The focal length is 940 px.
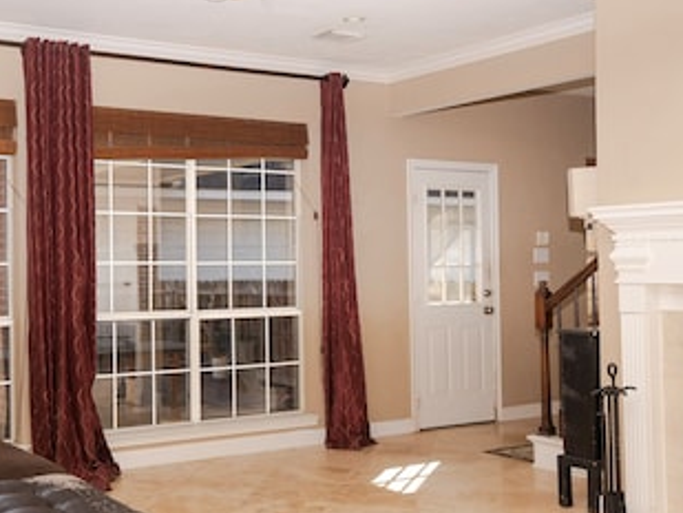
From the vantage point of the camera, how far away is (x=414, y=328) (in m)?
7.31

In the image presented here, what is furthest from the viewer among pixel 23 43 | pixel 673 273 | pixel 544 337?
pixel 544 337

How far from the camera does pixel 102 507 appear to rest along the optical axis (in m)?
3.09

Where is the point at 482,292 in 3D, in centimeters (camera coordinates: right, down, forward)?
(112, 29, 772)

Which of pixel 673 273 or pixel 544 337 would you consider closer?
pixel 673 273

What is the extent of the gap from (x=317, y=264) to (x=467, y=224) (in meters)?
1.52

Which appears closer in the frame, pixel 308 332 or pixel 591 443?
pixel 591 443

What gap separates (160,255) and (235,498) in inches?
70.7

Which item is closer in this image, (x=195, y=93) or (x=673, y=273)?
(x=673, y=273)

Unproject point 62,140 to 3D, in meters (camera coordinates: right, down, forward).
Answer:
(-1.66, -0.69, 5.50)

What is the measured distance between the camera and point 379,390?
708 cm

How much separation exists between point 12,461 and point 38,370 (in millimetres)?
1622

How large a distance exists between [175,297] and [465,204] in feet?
8.63

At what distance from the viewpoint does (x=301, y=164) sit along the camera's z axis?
22.2ft

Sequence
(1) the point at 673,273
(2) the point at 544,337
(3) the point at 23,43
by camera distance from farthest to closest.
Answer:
(2) the point at 544,337
(3) the point at 23,43
(1) the point at 673,273

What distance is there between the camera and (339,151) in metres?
6.76

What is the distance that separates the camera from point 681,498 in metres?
4.60

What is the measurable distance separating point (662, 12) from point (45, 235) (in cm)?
349

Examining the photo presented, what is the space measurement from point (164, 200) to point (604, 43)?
2.89 m

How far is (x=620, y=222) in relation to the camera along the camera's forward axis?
4.71 metres

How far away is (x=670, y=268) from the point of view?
14.9ft

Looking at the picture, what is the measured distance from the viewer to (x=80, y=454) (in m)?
5.43

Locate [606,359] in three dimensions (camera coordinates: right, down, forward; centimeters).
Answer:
(134, 53, 498)
